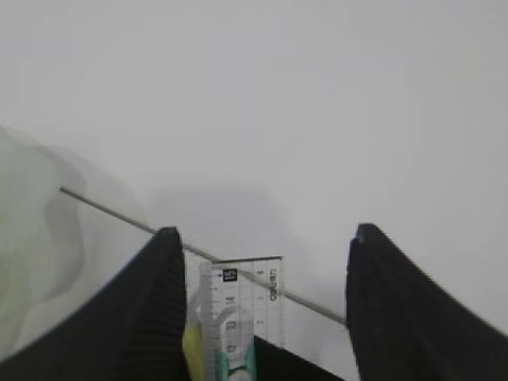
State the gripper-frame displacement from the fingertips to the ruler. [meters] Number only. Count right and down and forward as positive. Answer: -0.011, +0.087, +0.039
